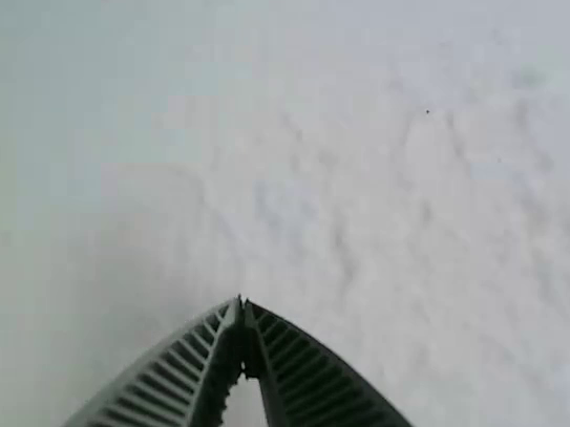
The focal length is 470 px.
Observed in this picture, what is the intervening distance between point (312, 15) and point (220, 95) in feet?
0.23

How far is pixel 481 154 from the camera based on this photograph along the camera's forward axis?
19.8 centimetres

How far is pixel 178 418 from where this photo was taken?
0.09 m

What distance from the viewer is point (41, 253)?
0.22 m

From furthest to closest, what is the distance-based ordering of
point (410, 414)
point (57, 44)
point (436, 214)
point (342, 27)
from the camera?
point (57, 44) > point (342, 27) > point (436, 214) > point (410, 414)

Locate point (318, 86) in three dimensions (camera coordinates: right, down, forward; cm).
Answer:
(1.6, -6.2, 23.2)

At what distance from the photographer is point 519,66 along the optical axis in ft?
0.70

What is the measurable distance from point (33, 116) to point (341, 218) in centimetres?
19.4

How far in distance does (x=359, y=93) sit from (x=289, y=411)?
166mm

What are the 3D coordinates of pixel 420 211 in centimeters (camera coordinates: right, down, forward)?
(5.4, -0.1, 19.1)

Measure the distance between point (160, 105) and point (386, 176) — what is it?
0.419 ft

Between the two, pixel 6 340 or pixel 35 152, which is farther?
pixel 35 152

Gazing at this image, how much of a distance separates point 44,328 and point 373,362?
13.5 centimetres

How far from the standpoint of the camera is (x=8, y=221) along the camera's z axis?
232 millimetres

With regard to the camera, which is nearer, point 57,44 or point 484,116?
point 484,116

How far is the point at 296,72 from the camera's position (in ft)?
0.79

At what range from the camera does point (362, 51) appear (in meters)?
0.24

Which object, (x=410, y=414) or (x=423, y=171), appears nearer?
(x=410, y=414)

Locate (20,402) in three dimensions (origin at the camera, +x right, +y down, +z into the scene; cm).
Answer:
(-10.4, 7.4, 18.3)

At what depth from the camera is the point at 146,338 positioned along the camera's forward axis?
0.606ft

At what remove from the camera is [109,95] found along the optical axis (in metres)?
0.27

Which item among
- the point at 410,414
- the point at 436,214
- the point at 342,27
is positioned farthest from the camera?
the point at 342,27

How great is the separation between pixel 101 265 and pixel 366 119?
5.33 inches
